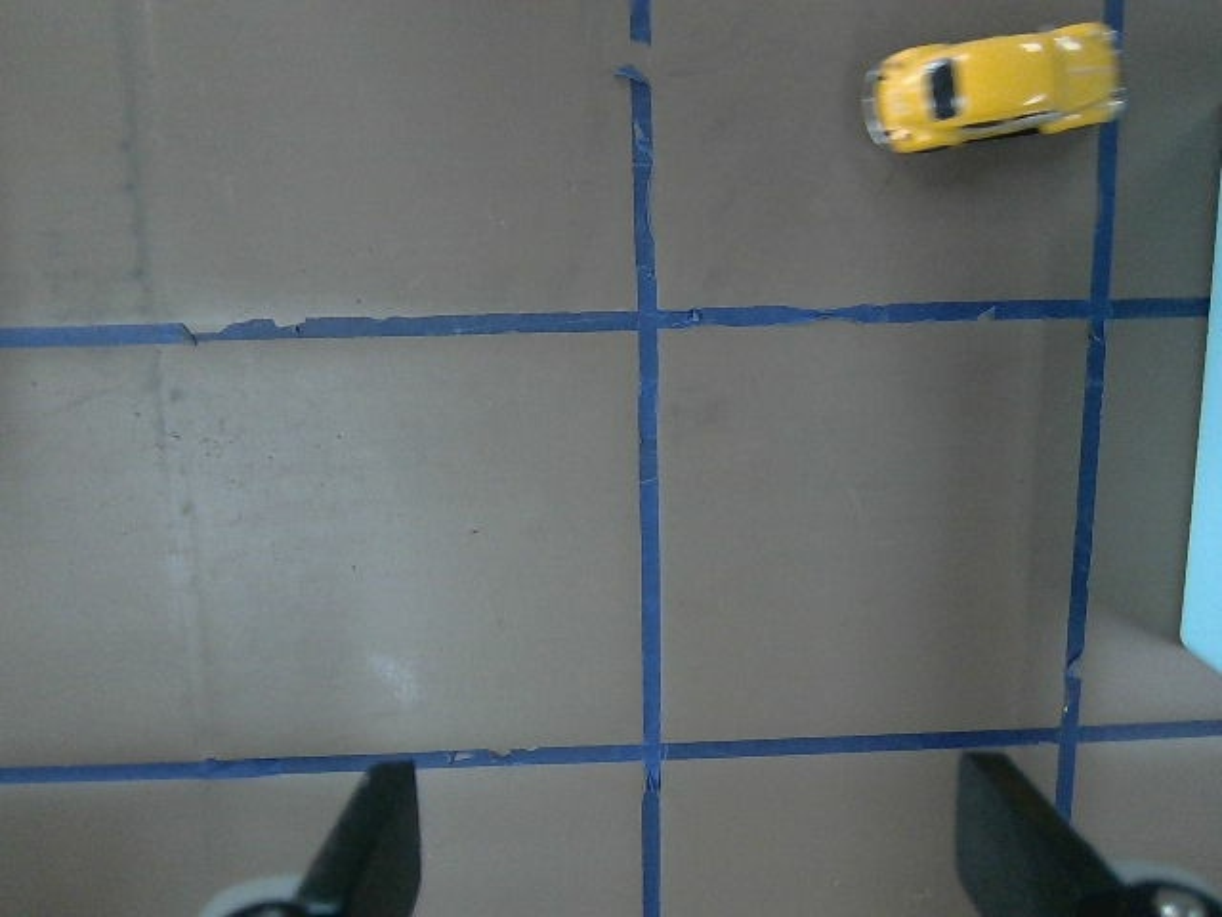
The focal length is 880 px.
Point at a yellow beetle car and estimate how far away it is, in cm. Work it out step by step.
Location: (936, 96)
Endpoints: (984, 39), (998, 135)
Span in pixels = sqrt((998 - 984)^2 + (135 - 39)^2) = 97 px
Real span: about 4.4 cm
Depth = focal length * real span / span in pixels = 880 * 4.4 / 97 = 39.9 cm
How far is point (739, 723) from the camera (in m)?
0.499
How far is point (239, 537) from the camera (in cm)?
47.0
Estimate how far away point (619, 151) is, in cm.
44.4
